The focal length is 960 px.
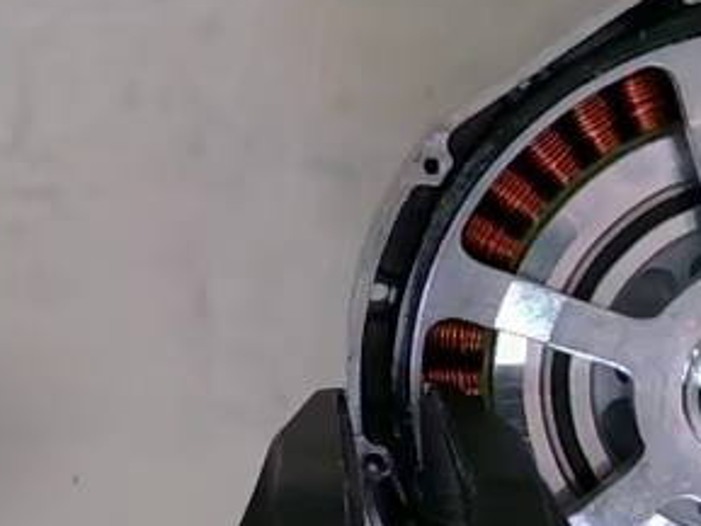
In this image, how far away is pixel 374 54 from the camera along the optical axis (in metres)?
0.16

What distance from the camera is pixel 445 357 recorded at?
0.335ft

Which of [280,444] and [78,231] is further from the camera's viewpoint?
[78,231]

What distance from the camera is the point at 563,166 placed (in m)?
0.10

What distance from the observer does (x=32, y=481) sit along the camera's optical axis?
15.9cm

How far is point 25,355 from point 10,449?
17mm

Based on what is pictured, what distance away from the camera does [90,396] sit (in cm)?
16.0

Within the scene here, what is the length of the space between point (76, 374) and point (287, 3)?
73 millimetres

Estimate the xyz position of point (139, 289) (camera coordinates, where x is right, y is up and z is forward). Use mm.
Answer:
(-36, -5, 161)

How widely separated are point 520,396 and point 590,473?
11 mm

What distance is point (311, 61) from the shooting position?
6.33 inches

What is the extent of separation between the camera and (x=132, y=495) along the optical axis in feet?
0.51

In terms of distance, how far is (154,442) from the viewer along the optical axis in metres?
0.16

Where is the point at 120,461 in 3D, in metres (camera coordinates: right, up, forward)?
(-0.039, -0.034, 0.157)

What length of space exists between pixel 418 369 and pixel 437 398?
11 mm

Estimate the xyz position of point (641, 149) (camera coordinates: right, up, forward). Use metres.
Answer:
(0.029, 0.012, 0.100)

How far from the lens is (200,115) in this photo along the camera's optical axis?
16.3cm

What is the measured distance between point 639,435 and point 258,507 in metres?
0.04

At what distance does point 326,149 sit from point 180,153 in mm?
26

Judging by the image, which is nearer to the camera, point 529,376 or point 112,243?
point 529,376
